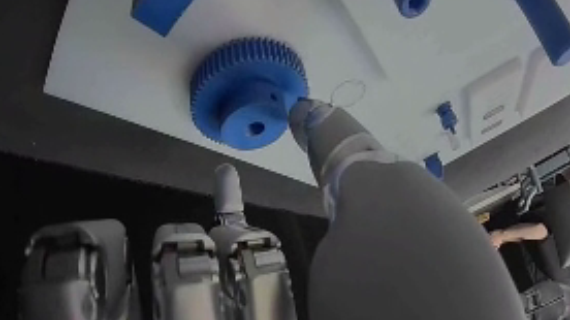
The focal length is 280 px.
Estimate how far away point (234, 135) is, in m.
0.132
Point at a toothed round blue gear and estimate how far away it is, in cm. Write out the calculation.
Position in the image: (248, 91)
Edge pixels: (248, 38), (248, 149)
Span in the image = 149 − 38 = 111 px
True span ≈ 4.7 cm
Distance = focal length × true span / span in the image = 280 × 4.7 / 111 = 11.9 cm
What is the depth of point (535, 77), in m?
0.184
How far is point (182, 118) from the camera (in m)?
0.140
